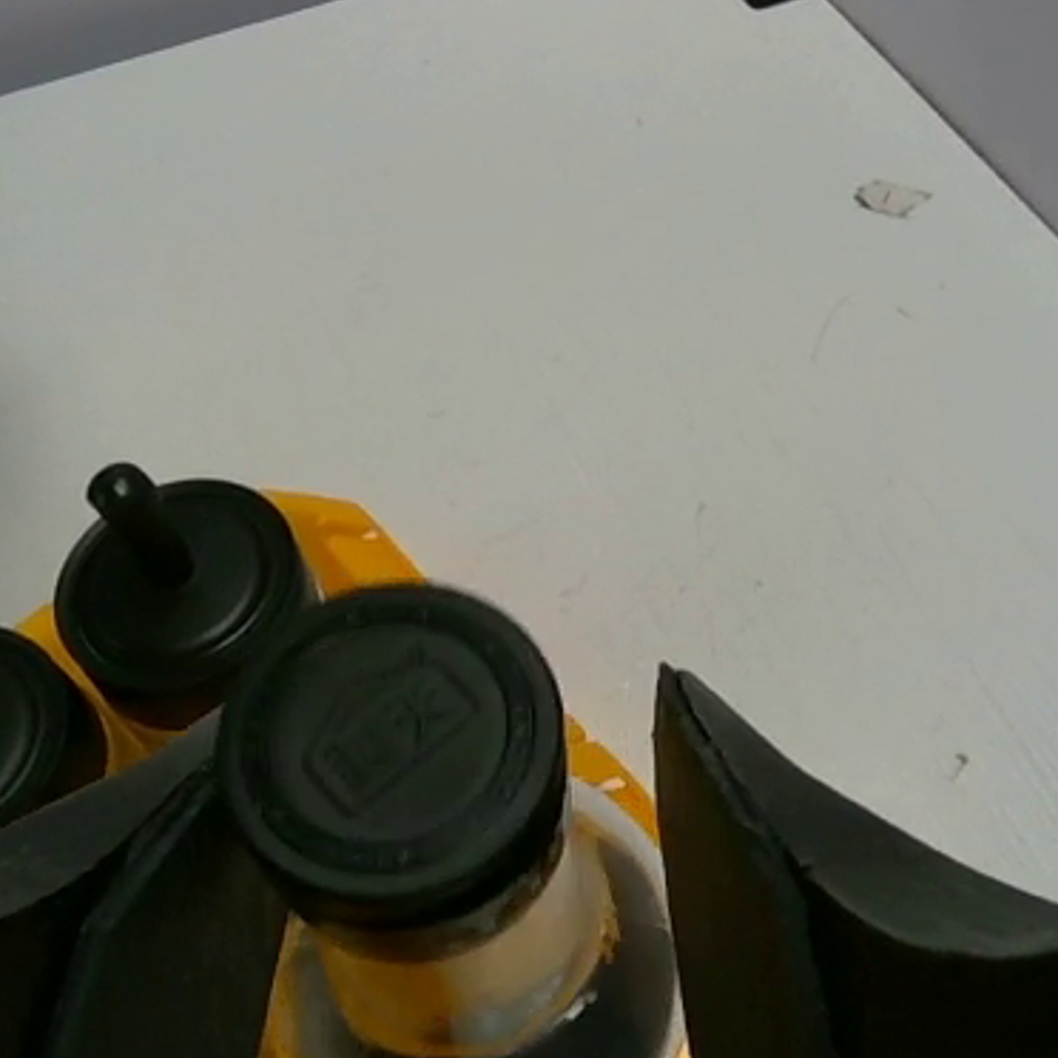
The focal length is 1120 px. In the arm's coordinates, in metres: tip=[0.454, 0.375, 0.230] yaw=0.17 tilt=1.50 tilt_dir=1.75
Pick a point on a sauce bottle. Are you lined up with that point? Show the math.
Sauce bottle: at (476, 1011)
Where the gripper would land if lowered vertically: (532, 1043)
Error right in the image ≈ 0.001 m
Error up in the image ≈ -0.041 m, ignoring height (the point only appears above the landing spot because of the viewpoint)
Image right, in the arm's axes = (cos(yaw), sin(yaw)) = (cos(0.17), sin(0.17)) = (0.986, 0.169)
Image up, in the arm's axes = (-sin(yaw), cos(yaw)) = (-0.169, 0.986)
Move = error right × image right + error up × image up = 0.001 × (0.986, 0.169) + (-0.041) × (-0.169, 0.986) = (0.008, -0.040) m
Target = tip + move = (0.454, 0.375) + (0.008, -0.040) = (0.462, 0.335) m
Length of the move = √(0.008² + (-0.040)²) = 0.041 m
Lined up (within 0.02 m)? 0.041 ≥ 0.02, so no
